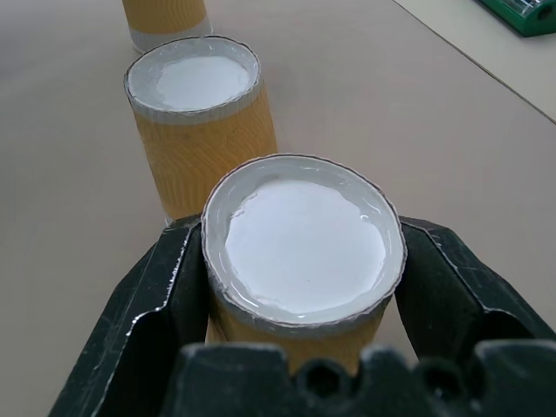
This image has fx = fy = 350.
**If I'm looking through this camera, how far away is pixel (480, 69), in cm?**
around 26.2 cm

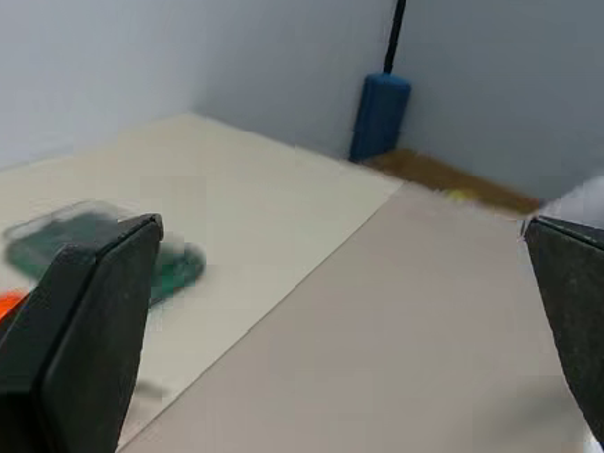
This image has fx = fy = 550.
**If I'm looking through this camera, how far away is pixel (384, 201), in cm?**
around 73.4 cm

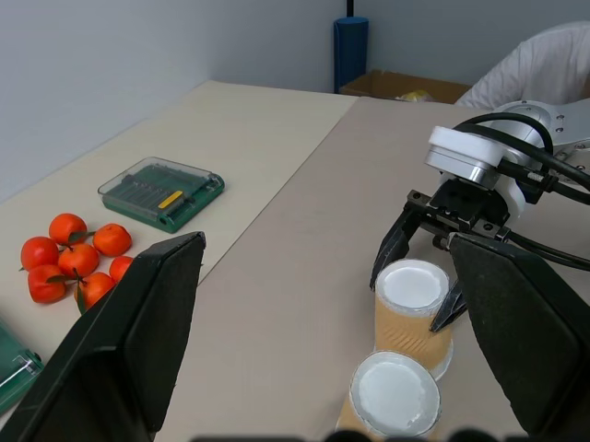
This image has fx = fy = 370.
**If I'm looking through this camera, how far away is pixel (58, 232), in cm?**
around 43.7 cm

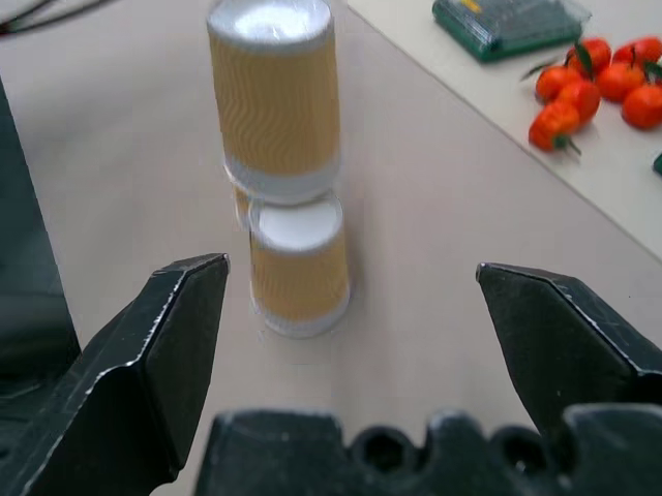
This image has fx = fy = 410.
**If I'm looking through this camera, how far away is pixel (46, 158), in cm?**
around 33.6 cm

